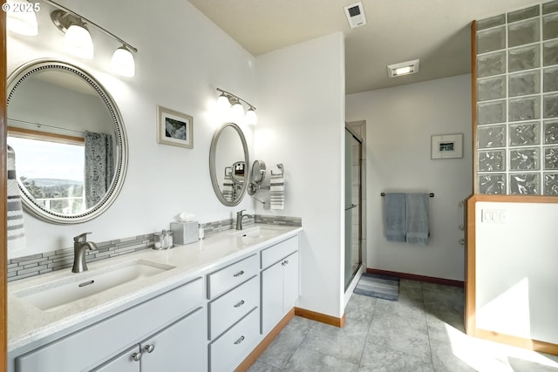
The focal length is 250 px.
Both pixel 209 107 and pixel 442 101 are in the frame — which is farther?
pixel 442 101

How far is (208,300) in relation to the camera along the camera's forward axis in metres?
1.30

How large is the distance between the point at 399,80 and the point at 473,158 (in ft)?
5.36

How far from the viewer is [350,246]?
9.70 feet

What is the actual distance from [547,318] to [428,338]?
2.71 ft

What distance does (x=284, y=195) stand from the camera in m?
2.43

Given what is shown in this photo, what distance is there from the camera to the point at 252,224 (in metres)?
2.54

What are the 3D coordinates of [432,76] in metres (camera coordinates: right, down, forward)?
(1.91, -1.36, 3.09)

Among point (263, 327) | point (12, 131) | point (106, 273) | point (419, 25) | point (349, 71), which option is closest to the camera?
point (12, 131)

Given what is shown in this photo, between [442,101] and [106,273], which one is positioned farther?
[442,101]

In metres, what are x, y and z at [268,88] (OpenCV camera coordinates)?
(-0.10, -0.99, 2.54)

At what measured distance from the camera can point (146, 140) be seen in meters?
1.55

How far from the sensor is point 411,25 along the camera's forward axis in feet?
6.88

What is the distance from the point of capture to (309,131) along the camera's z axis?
7.65ft

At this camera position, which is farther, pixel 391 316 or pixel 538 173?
pixel 391 316

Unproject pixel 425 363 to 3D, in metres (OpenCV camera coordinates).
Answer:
(1.04, 1.25, 1.76)

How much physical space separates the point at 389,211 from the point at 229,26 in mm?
2832

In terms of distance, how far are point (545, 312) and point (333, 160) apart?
6.31 ft

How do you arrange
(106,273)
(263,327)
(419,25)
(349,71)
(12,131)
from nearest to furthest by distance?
1. (12,131)
2. (106,273)
3. (263,327)
4. (419,25)
5. (349,71)

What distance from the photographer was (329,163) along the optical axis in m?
2.25

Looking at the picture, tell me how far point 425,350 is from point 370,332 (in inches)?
16.3

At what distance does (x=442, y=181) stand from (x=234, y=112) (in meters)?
2.71

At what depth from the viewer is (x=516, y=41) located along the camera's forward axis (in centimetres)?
193
